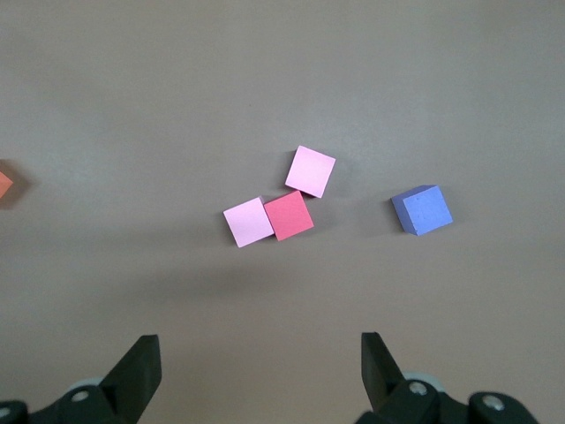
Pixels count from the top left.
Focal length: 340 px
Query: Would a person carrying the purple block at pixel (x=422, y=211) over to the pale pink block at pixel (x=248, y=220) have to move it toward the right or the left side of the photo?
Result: Left
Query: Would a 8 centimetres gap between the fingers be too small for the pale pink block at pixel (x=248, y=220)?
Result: No
